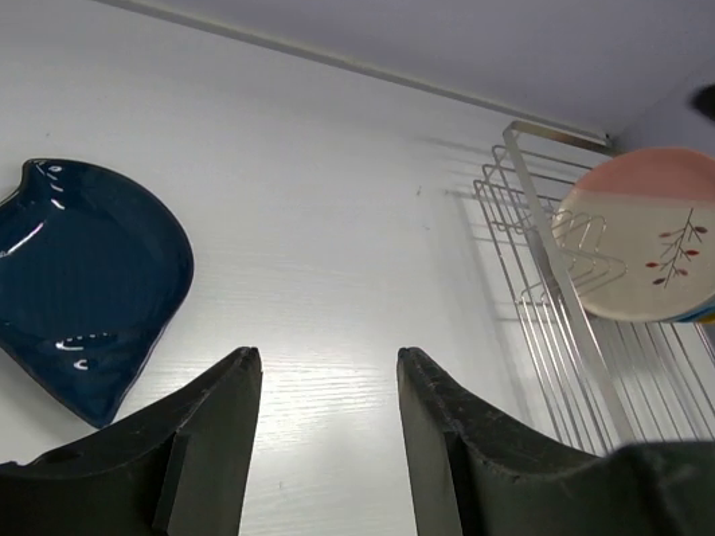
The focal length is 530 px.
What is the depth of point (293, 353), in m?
0.449
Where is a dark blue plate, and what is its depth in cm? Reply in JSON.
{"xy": [70, 281], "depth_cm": 37.6}
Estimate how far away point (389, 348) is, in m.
0.497
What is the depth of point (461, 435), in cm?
8.2
